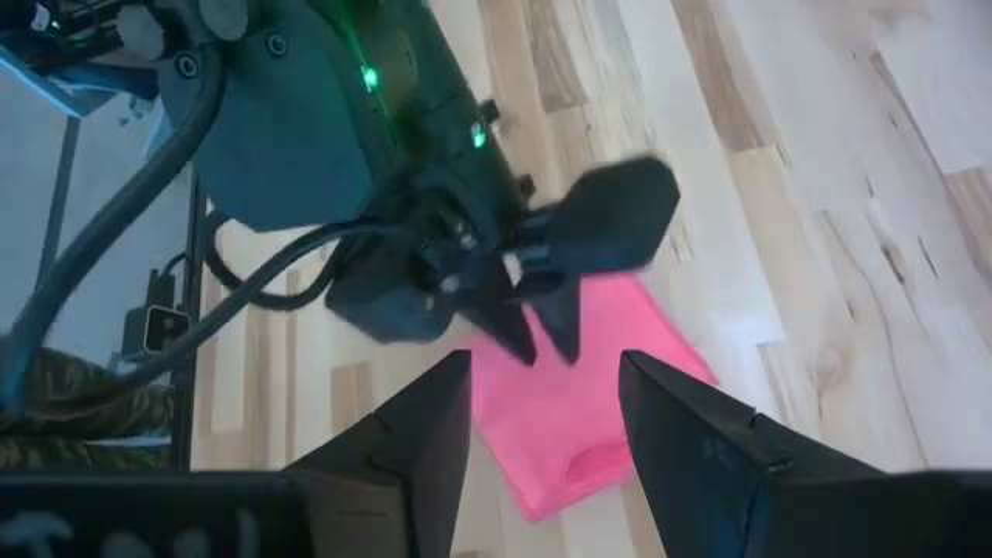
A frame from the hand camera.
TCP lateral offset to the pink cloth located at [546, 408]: right: 2.4 cm
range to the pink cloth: 36.5 cm
